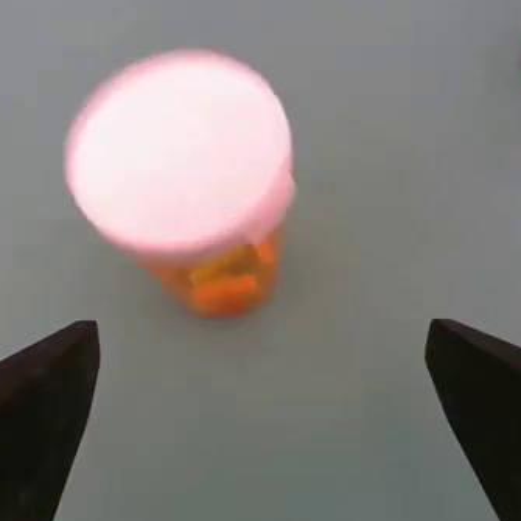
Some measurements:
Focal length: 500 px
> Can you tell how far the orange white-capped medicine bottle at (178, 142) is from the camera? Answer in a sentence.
In this image, the depth of the orange white-capped medicine bottle at (178, 142) is roughly 10.1 cm.
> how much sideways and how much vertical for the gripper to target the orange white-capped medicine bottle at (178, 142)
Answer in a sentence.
The alignment correction needed for the orange white-capped medicine bottle at (178, 142) in the gripper's own frame is 1.8 cm left and 4.1 cm up.
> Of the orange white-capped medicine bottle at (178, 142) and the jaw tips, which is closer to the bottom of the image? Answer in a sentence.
The jaw tips are closer to the bottom edge than the orange white-capped medicine bottle at (178, 142).
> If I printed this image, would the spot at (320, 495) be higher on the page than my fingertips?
No.
